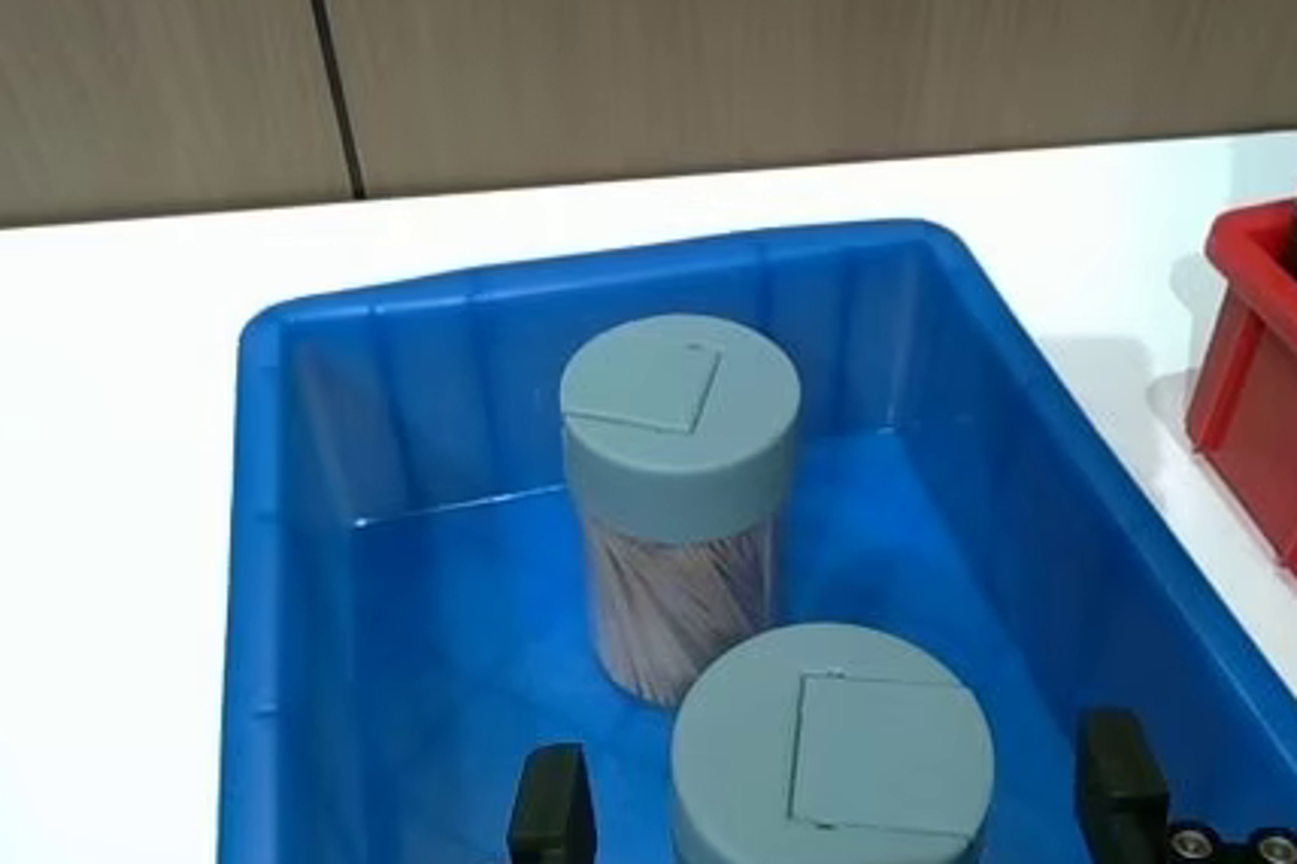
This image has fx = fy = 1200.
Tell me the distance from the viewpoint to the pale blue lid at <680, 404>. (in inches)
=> 9.4 inches
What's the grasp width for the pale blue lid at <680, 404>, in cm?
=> 4.5 centimetres
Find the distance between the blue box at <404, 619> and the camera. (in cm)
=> 29.7 centimetres
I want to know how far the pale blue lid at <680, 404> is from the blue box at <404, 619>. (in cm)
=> 10.8 centimetres
